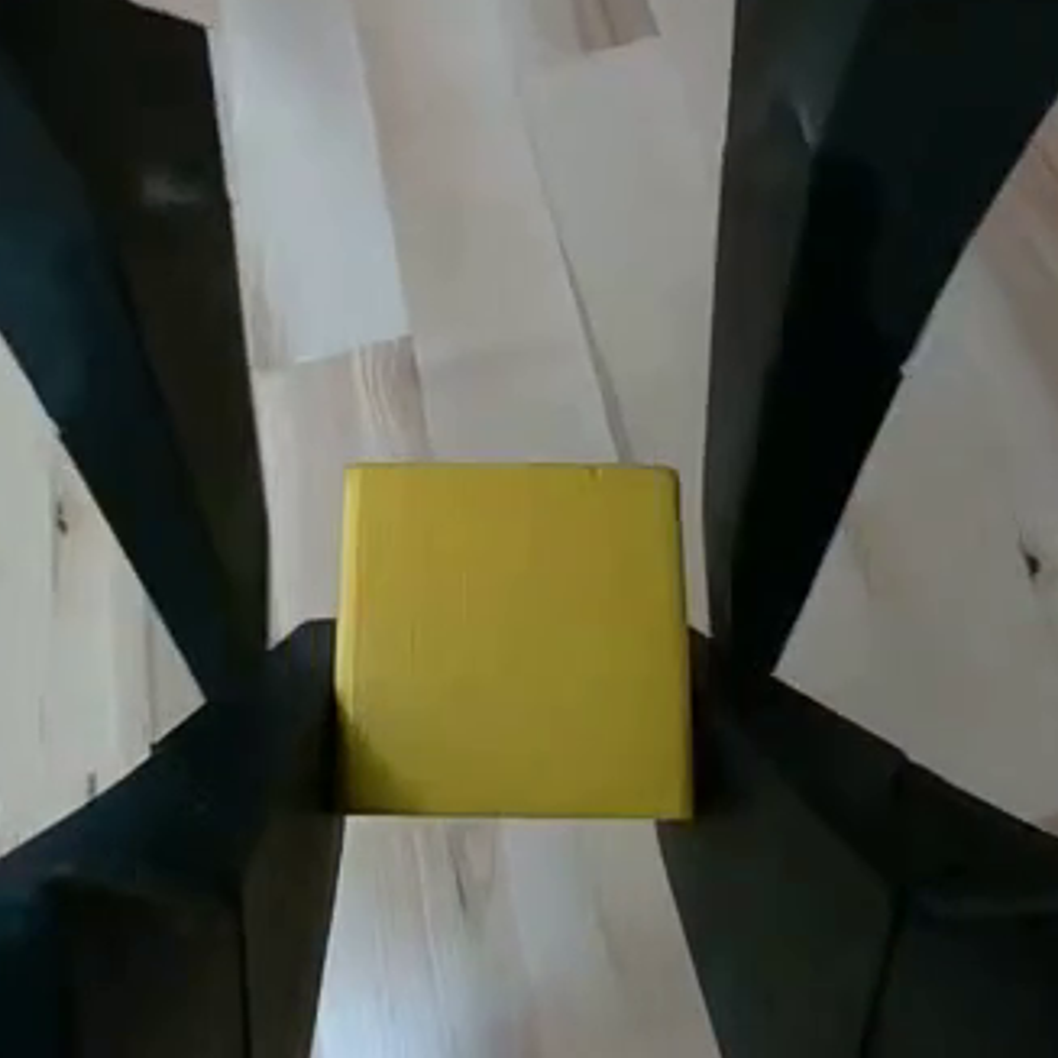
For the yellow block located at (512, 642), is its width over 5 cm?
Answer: No
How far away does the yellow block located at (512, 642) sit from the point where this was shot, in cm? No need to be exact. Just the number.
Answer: 9
